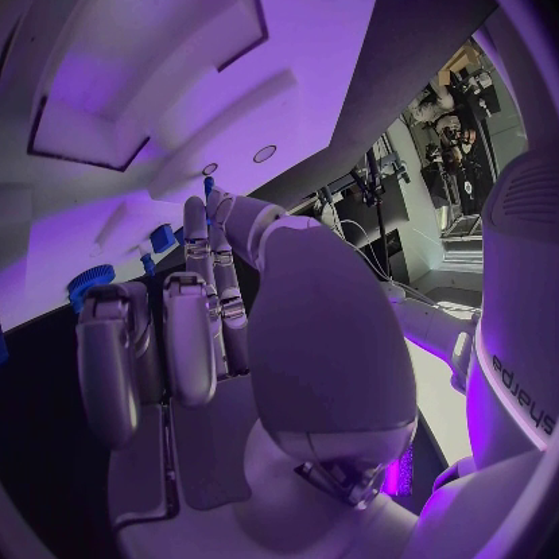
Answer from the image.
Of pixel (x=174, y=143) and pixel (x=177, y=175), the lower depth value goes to pixel (x=174, y=143).
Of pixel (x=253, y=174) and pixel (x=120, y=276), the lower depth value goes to pixel (x=253, y=174).
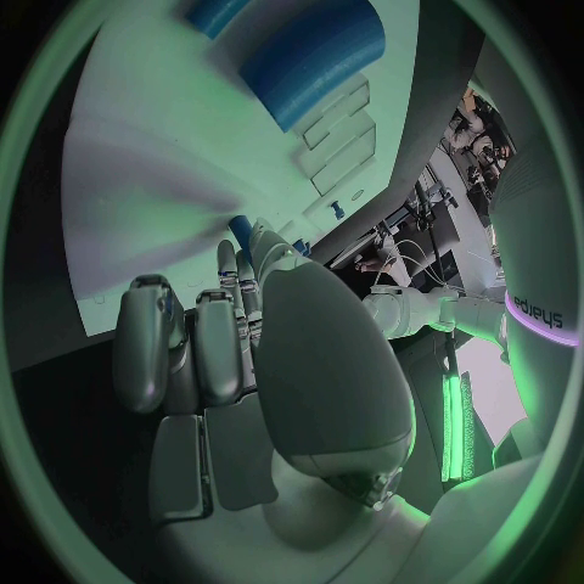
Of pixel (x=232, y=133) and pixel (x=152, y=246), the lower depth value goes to pixel (x=232, y=133).
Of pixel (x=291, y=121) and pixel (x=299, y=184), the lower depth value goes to pixel (x=291, y=121).
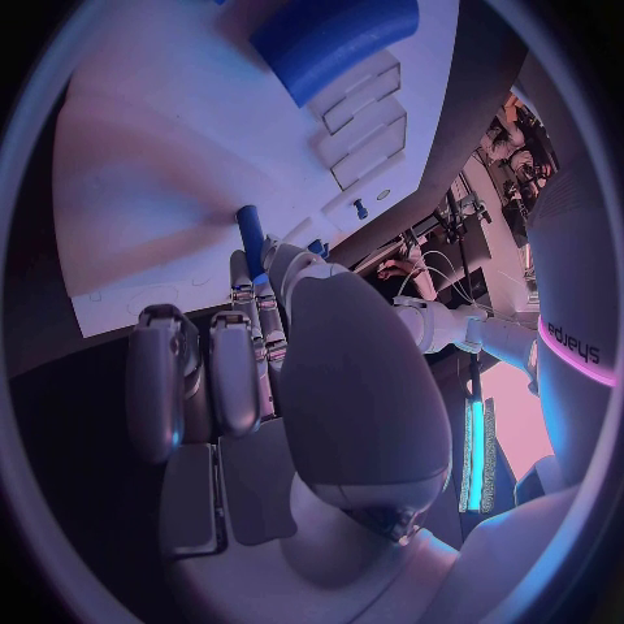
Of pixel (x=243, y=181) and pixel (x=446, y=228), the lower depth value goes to pixel (x=243, y=181).
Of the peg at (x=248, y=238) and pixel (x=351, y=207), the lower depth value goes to the peg at (x=248, y=238).
